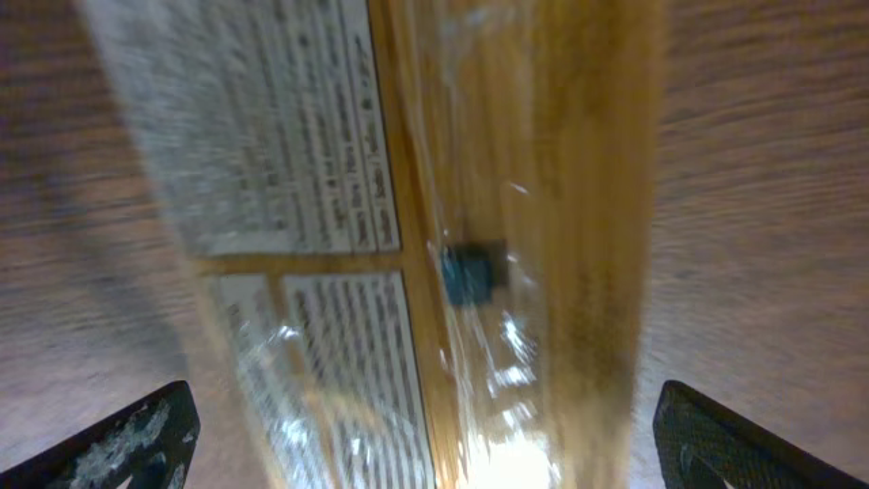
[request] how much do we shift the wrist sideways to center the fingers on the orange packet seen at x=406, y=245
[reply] 0.3 cm to the left
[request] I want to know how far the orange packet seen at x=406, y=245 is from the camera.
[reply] 6.1 cm
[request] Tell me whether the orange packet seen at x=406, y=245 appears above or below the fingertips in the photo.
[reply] Above
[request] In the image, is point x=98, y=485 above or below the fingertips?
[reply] Below
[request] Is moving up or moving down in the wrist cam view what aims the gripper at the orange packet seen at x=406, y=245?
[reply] Up
